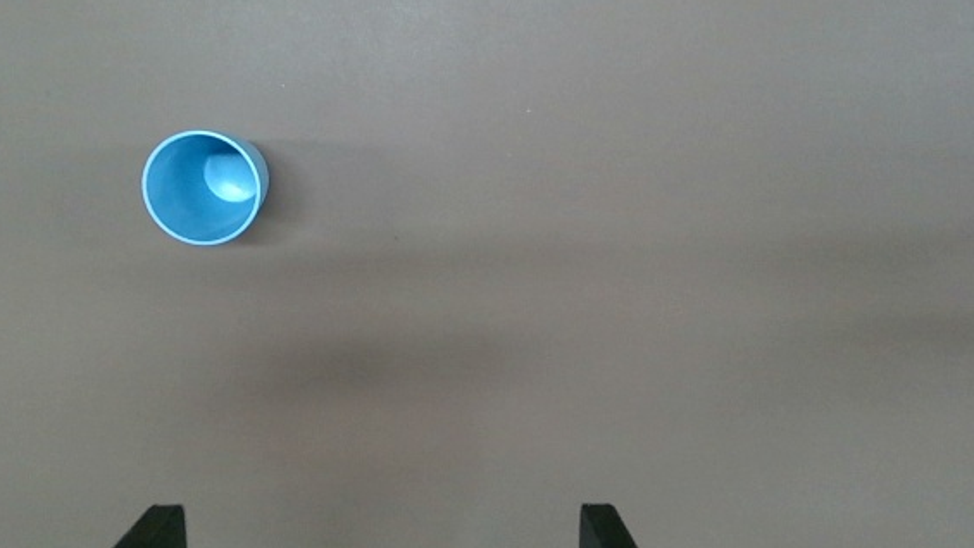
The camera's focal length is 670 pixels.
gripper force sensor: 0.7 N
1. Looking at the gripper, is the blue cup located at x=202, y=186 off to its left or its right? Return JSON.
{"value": "left"}
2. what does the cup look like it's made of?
it looks like plastic.
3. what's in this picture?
a blue cup sits on a plain grey-brown surface, with two dark gripper fingers poking in at the bottom edge.
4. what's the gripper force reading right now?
0.7 N
